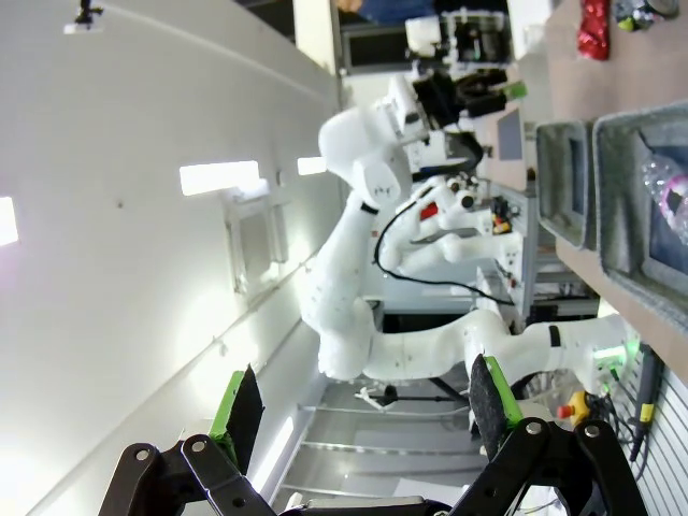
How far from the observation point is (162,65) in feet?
6.471

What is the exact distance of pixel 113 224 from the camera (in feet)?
5.536

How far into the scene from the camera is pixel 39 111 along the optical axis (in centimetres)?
118.0

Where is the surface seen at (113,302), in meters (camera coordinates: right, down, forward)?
(-1.107, 0.167, 1.681)

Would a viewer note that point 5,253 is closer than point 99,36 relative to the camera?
Yes

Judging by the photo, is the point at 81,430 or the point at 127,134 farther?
the point at 127,134

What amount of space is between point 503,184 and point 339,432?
10.222ft

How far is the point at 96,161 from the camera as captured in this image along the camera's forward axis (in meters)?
1.559

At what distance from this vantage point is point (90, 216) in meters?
1.544

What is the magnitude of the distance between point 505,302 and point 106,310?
6.767 feet

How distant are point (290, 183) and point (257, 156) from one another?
0.764 m

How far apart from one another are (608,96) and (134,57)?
2.176 m

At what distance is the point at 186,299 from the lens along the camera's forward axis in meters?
2.269

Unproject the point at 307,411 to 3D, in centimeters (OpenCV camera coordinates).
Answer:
(-38.2, 159.0, 417.8)

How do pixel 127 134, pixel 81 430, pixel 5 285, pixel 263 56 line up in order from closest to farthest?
pixel 5 285 < pixel 81 430 < pixel 127 134 < pixel 263 56

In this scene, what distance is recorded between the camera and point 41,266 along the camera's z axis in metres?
1.261

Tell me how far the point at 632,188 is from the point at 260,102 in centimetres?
342.3

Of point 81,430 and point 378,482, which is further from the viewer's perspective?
point 378,482

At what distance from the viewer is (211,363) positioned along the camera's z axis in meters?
2.465

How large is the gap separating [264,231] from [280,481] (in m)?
2.334

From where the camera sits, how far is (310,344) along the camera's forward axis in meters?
4.429

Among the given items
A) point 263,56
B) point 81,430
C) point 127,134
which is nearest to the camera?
point 81,430

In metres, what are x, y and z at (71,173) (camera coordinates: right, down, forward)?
(-1.192, -0.416, 1.410)
